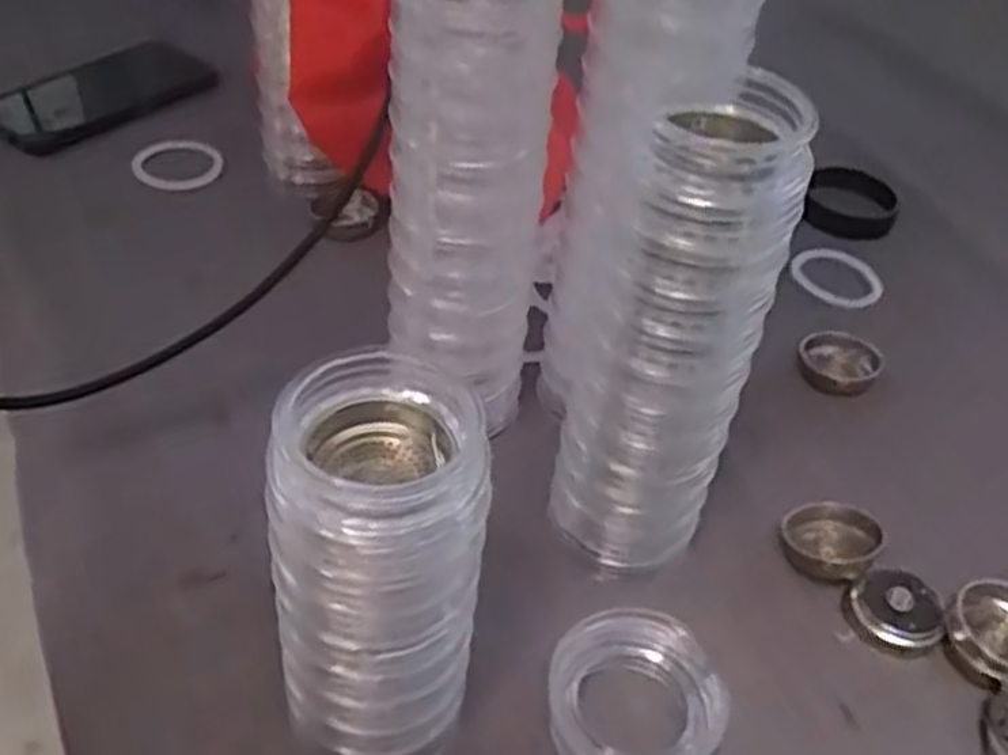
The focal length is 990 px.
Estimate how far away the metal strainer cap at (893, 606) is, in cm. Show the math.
Endpoints: (842, 610), (943, 610)
Physical size ≈ 4.5 cm
Apparent size = 943 - 842 = 101 px
Distance from the camera = focal length × physical size / apparent size = 990 × 4.5 / 101 = 44.1 cm
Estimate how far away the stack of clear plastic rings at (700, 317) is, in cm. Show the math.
Endpoints: (759, 68), (602, 564)
Physical size ≈ 20.8 cm
Apparent size = √((759 - 602)² + (564 - 68)²) = 520 px
Distance from the camera = focal length × physical size / apparent size = 990 × 20.8 / 520 = 39.6 cm
